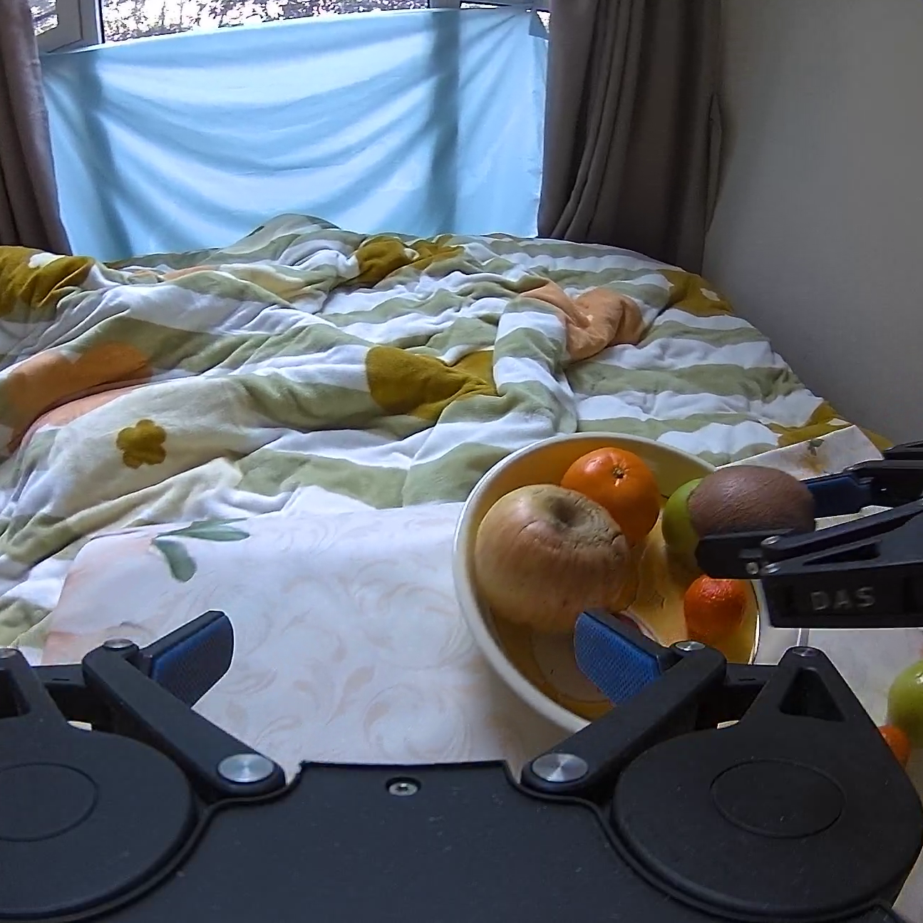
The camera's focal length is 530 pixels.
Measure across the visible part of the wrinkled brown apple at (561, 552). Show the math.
True size ≈ 6.8 cm
Edges: (477, 586), (619, 529)
Size in the image = sqrt((619 - 477)^2 + (586 - 529)^2) = 153 px
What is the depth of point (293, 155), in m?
1.122
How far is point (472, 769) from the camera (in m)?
0.062
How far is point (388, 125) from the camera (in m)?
1.098
